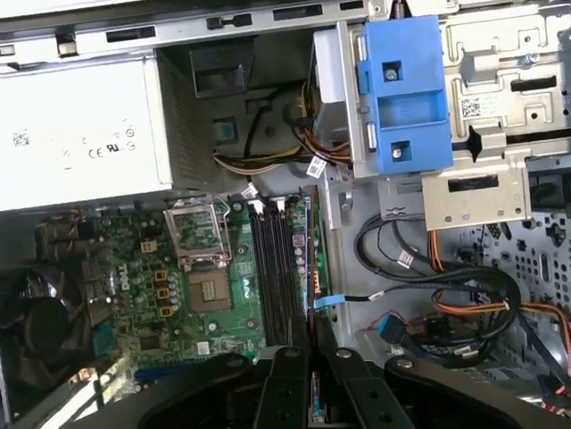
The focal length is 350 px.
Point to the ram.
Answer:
(312, 255)

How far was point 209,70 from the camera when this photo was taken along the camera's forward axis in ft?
0.670

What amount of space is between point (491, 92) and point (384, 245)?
19.2 cm

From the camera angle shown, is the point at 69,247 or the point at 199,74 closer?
the point at 199,74

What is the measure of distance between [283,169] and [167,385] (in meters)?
0.282

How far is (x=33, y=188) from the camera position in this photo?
208mm

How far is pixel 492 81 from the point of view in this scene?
0.651 feet

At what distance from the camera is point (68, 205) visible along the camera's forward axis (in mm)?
228

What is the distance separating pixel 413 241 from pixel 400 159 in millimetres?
183

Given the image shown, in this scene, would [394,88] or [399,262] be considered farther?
[399,262]

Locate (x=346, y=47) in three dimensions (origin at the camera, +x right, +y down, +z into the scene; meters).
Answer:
(0.033, -0.095, 0.194)

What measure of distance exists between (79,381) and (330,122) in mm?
333

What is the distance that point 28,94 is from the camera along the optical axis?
205 mm

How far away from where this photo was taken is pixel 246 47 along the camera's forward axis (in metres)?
0.201

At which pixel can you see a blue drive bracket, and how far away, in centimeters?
(401, 99), 19.6 centimeters

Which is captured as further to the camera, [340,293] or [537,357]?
[340,293]

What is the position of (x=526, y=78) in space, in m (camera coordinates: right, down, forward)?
(0.137, -0.080, 0.198)

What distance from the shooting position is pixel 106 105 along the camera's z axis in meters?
0.205

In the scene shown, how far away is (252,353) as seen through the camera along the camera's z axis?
358mm
